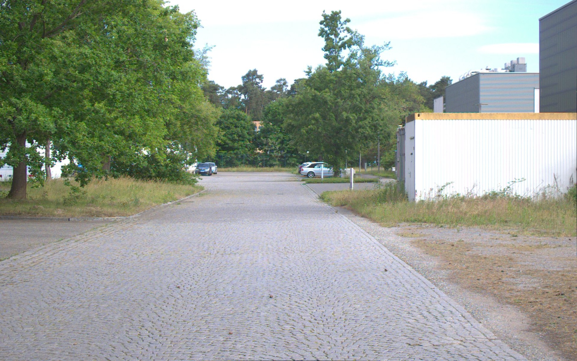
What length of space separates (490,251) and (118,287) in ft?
23.1

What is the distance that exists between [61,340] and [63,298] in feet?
9.35

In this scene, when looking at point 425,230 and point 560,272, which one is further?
point 425,230

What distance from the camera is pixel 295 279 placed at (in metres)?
13.0

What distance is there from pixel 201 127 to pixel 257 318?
4612cm

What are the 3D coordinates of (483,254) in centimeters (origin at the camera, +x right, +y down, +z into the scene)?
(317, 125, 1664)

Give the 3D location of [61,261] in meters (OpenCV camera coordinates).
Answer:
(-3.53, 1.31, 16.13)

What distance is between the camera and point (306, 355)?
818 centimetres

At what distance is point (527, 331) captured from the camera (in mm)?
9276

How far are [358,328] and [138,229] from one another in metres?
15.6

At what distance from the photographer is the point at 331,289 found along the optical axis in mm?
12113

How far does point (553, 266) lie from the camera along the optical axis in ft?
47.9

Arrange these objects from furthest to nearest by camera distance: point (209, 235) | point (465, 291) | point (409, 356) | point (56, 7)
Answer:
1. point (56, 7)
2. point (209, 235)
3. point (465, 291)
4. point (409, 356)

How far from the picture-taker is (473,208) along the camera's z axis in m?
25.2

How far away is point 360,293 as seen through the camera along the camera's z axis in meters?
11.7

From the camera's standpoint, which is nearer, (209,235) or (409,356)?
(409,356)

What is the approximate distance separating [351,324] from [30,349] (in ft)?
9.56

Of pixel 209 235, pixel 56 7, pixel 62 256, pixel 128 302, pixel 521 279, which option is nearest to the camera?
pixel 128 302

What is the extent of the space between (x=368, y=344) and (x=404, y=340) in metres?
0.43

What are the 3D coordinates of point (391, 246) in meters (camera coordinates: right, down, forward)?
(1.84, 1.21, 18.02)

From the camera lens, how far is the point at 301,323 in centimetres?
967

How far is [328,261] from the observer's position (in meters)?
15.4
